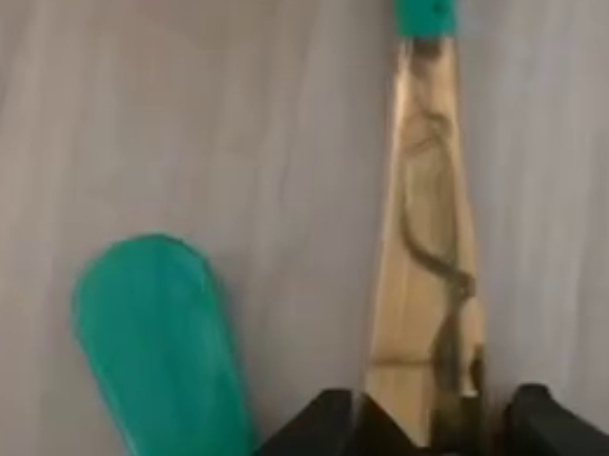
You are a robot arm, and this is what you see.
### Could you estimate how far point (x=432, y=216) is from the camera, in m?
0.112 meters.

### Let me know the depth of point (x=261, y=365). Use m.
0.112 meters.

### Camera distance of point (x=399, y=17), in m?
0.123 meters.

### Check: point (x=551, y=286) nearer than 0.07 meters to camera?
Nope.

